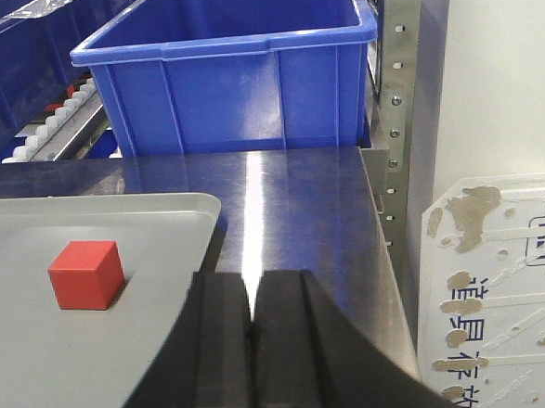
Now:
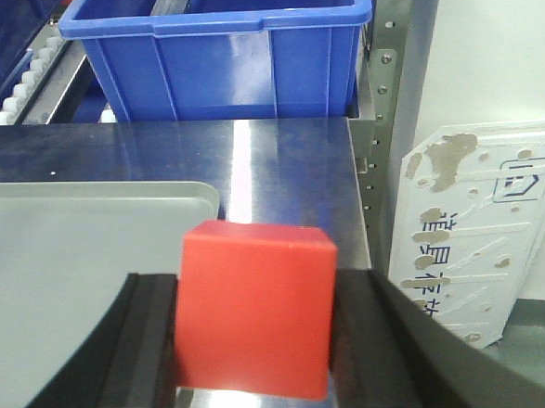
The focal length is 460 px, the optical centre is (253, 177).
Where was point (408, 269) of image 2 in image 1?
[440, 347]
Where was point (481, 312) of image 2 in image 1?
[527, 404]
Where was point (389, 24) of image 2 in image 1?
[397, 65]
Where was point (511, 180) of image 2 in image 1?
[542, 239]
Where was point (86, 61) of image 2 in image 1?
[100, 110]
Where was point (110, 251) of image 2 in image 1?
hidden
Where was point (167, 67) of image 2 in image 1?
[175, 96]
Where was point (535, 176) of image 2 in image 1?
out of view
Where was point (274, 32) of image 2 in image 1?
[281, 54]
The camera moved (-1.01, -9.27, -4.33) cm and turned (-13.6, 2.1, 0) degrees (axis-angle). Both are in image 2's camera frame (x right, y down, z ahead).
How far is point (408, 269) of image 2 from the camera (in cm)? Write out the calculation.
In image 1: (440, 347)
Lens distortion: small
Without the rotation = (440, 347) rotated by (13.6, -2.1, 0) degrees = (411, 229)
Disparity in y = 229 - 269 = -40 px
Pixels from centre = 229 - 177 = 52 px
Depth = (focal length · move down - pixels from centre · move ahead) / disparity = (460 · (-9.27) - 52 · (-4.33)) / (-40) = (-4264.2 - (-225.16)) / (-40) = -4039.04 / (-40) = 101.0 cm
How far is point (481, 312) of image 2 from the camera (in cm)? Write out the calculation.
In image 1: (527, 404)
Lens distortion: small
Without the rotation = (527, 404) rotated by (13.6, -2.1, 0) degrees = (484, 277)
Disparity in y = 277 - 312 = -35 px
Pixels from centre = 277 - 177 = 100 px
Depth = (focal length · move down - pixels from centre · move ahead) / disparity = (460 · (-9.27) - 100 · (-4.33)) / (-35) = (-4264.2 - (-433)) / (-35) = -3831.2 / (-35) = 109.5 cm
